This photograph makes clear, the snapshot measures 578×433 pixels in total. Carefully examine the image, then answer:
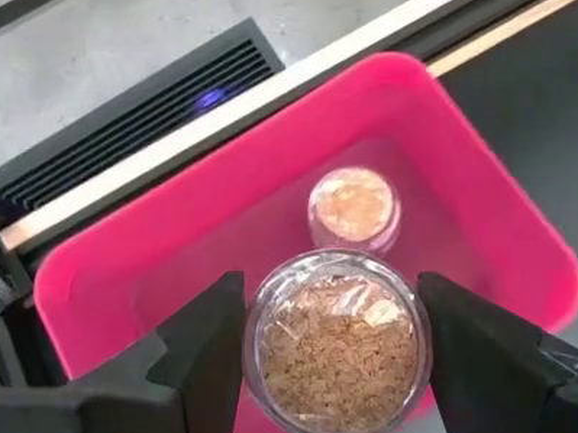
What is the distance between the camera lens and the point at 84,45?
4.329 feet

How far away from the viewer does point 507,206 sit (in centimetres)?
18.6

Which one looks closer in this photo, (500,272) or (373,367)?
(373,367)

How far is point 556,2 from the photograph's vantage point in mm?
261

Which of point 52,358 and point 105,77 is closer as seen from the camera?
point 52,358

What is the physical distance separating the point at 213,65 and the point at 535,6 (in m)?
0.44

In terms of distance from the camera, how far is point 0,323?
0.24 metres

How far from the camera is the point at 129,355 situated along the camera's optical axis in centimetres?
6.7

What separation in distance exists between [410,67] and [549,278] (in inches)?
3.98

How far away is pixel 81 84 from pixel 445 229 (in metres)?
1.29

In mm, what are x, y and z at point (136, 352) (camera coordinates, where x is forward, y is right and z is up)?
(68, -22, -20)

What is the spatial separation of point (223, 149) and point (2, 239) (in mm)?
155

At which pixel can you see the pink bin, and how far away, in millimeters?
(504, 220), 194 millimeters

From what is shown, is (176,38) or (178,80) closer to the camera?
(178,80)

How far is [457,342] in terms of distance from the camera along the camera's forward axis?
0.272 feet

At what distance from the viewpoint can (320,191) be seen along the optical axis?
192mm

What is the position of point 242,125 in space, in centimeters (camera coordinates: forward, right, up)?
(26.6, -2.6, 5.2)

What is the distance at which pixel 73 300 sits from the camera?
207mm
